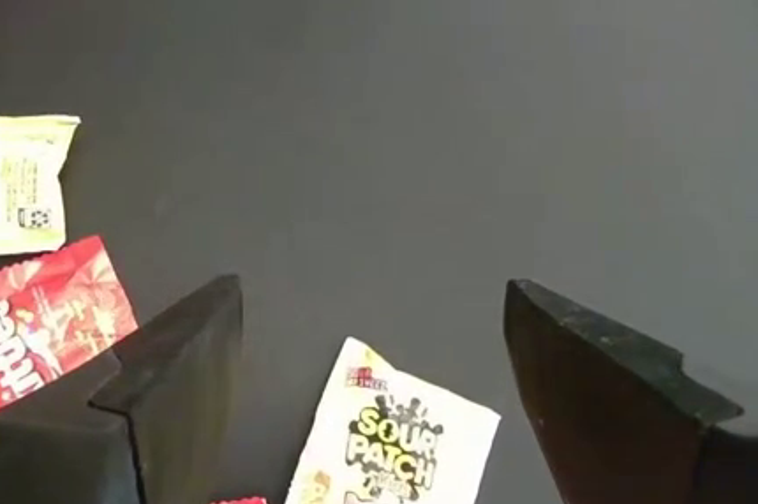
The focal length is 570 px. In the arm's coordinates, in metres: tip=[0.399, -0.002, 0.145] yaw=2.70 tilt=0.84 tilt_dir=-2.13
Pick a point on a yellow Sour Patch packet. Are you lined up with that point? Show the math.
Yellow Sour Patch packet: pixel (388, 452)
Where the gripper would land, going straight down: (306, 407)
Offset right in the picture ≈ 0.034 m
Offset up in the picture ≈ -0.017 m
Picture right, in the arm's axes = (cos(yaw), sin(yaw)) = (cos(2.70), sin(2.70)) = (-0.904, 0.427)
Picture up, in the arm's axes = (-sin(yaw), cos(yaw)) = (-0.427, -0.904)
Move = offset right × picture right + offset up × picture up = 0.034 × (-0.904, 0.427) + (-0.017) × (-0.427, -0.904) = (-0.023, 0.030) m
Goal = tip + move = (0.399, -0.002) + (-0.023, 0.030) = (0.376, 0.028) m
Length of the move = √((-0.023)² + 0.030²) = 0.038 m
Lined up (within 0.02 m)? 0.038 ≥ 0.02, so no
